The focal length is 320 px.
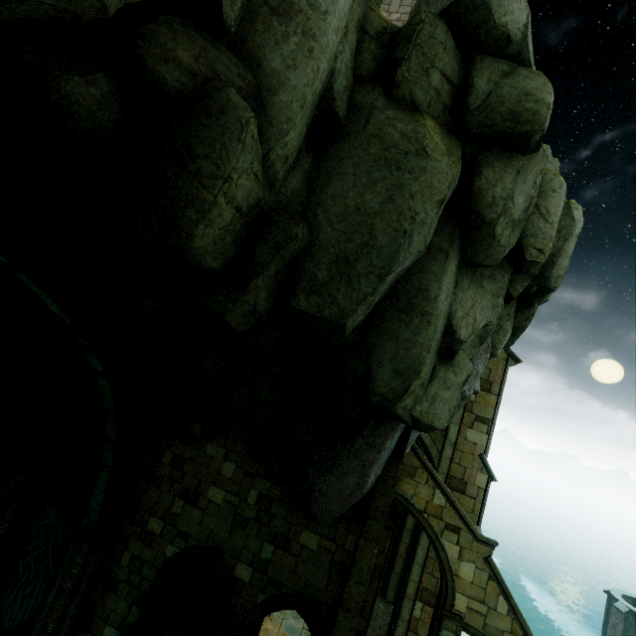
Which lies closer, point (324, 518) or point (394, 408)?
point (394, 408)

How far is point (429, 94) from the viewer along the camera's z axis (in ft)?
24.2

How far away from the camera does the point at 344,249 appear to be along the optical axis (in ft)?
23.2

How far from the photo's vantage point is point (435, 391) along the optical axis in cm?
856

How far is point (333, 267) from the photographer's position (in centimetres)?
711

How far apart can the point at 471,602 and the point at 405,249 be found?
1350cm

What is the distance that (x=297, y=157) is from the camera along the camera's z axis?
6.76 m

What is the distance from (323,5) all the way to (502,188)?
533cm

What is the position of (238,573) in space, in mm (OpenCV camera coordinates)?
(-2378, 7701, 9570)

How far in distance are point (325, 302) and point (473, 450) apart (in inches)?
569

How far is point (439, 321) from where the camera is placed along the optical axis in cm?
796

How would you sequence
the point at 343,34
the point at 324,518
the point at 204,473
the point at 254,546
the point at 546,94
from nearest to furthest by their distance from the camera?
1. the point at 343,34
2. the point at 546,94
3. the point at 324,518
4. the point at 254,546
5. the point at 204,473

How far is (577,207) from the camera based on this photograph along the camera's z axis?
449 inches

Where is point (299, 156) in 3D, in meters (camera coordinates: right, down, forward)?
(-0.39, -3.44, 6.78)

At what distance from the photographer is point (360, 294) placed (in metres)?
6.87

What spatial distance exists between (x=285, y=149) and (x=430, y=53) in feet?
14.4

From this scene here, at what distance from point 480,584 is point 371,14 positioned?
18169mm

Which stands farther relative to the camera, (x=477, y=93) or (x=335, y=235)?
(x=477, y=93)

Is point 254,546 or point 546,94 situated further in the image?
point 254,546

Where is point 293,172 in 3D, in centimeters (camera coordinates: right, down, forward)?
(-51, -308, 672)

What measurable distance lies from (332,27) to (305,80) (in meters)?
1.13

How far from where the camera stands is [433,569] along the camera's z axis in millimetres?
15664

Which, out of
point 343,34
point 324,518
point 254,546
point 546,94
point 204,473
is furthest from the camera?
point 204,473
